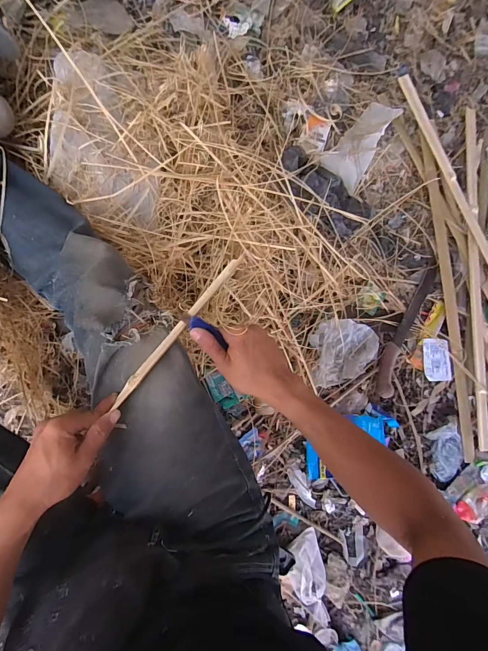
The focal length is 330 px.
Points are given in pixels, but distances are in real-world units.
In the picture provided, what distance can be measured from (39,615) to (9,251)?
48.8cm

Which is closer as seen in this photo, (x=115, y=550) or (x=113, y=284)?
(x=115, y=550)

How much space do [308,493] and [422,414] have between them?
0.35 m

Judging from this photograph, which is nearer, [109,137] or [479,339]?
[109,137]

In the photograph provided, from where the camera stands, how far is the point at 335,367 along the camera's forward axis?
806 millimetres

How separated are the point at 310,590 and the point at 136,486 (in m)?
0.56

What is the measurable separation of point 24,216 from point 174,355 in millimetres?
324

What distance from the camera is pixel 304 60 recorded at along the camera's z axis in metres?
0.86

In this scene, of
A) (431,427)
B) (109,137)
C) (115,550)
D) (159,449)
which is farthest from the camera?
(431,427)

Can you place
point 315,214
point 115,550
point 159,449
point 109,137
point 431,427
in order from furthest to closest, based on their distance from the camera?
point 431,427, point 315,214, point 109,137, point 159,449, point 115,550

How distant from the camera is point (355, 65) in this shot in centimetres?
93.4

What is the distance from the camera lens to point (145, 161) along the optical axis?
61.4cm

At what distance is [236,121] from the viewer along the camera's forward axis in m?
0.77

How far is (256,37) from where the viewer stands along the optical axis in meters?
0.83

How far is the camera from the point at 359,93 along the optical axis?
0.90 meters

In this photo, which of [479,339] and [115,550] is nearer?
[115,550]

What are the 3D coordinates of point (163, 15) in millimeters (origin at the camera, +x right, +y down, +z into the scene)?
(-185, -694, 760)

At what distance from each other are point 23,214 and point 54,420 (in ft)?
1.11

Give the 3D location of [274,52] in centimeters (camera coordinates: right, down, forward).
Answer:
(6.9, -65.7, 83.2)

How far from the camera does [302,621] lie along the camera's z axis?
0.72 metres

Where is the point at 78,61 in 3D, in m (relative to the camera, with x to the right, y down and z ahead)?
(-0.293, -0.461, 0.578)

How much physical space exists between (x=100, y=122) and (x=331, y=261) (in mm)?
558

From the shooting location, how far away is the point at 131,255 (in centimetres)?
61.0
